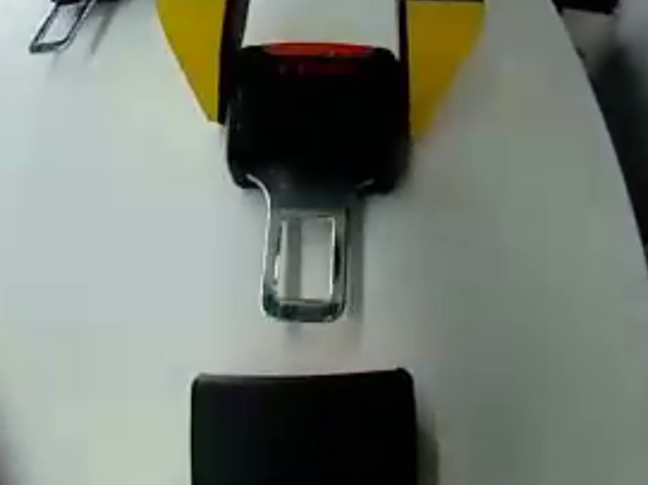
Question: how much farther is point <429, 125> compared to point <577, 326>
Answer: 2.6 centimeters.

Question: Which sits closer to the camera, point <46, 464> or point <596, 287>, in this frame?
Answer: Point <46, 464>.

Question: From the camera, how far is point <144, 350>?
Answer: 13.7 centimeters.

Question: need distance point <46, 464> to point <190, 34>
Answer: 13.4 centimeters.

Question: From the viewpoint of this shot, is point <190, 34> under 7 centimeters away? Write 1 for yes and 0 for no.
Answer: 0

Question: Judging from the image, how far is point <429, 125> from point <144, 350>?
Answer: 11.5 centimeters.

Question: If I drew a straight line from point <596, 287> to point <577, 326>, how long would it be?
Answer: 1.5 centimeters.

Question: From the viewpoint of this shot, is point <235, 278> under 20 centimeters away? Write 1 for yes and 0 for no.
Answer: 1

